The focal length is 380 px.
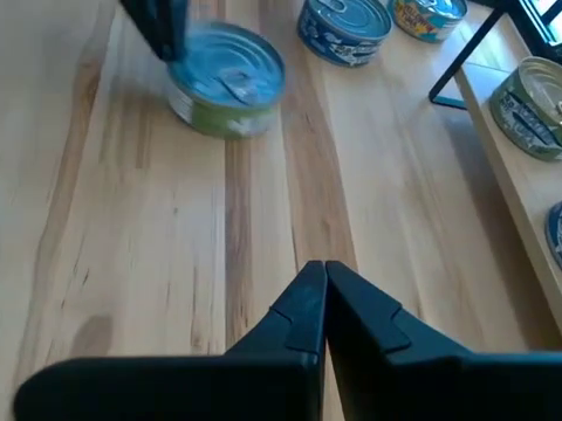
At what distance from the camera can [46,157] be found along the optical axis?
8.99 inches

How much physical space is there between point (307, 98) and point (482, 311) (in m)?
0.21

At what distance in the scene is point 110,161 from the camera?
0.24 metres

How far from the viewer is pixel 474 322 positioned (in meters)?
0.26

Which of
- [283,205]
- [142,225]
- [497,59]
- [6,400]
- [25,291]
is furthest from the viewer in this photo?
[497,59]

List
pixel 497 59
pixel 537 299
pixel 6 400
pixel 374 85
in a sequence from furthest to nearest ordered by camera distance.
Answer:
pixel 497 59 > pixel 374 85 > pixel 537 299 > pixel 6 400

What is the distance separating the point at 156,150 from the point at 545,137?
11.19 inches

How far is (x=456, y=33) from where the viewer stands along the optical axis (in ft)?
1.50

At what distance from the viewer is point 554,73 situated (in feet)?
1.01

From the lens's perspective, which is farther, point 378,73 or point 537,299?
point 378,73

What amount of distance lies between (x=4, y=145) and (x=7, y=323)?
10.5 cm

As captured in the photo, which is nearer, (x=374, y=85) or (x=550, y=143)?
(x=550, y=143)

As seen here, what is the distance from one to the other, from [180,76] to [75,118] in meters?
0.07

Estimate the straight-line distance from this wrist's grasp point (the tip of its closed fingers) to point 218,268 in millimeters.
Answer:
128

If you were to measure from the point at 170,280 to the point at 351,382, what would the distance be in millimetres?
157

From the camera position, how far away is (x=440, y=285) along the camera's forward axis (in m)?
0.27

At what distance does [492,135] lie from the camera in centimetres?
29.6

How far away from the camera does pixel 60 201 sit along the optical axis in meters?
0.22

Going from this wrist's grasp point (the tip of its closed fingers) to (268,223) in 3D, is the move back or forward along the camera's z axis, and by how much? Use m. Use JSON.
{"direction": "forward", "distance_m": 0.141}

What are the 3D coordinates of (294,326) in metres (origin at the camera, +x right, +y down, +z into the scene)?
(0.002, 0.020, 0.067)

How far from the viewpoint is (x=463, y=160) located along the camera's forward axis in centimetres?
34.1

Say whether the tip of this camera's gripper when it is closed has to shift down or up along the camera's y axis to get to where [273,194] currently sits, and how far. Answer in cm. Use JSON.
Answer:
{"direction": "up", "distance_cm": 3.0}

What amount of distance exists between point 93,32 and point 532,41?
52.7 centimetres

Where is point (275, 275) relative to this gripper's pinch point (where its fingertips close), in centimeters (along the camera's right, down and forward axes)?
(-1.7, 2.1, 12.4)

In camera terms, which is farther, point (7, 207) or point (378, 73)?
point (378, 73)

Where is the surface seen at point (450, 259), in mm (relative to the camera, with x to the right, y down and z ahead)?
(126, 36, 279)

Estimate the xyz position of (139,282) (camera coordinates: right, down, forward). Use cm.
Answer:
(-7.6, 3.9, 20.8)
